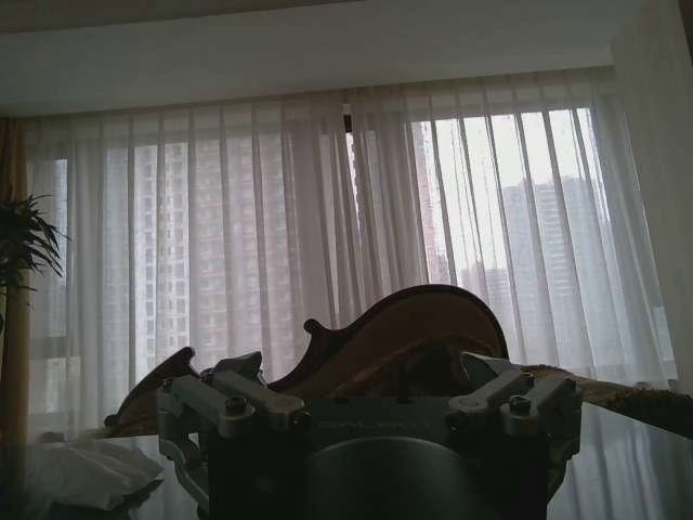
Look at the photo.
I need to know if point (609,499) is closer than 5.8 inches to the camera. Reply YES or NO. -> NO
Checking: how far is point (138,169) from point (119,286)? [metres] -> 0.696 metres
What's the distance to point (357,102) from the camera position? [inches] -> 100.2 inches
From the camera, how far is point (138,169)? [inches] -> 97.8 inches
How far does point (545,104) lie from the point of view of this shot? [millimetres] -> 2507 millimetres
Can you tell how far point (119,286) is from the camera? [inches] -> 93.7 inches
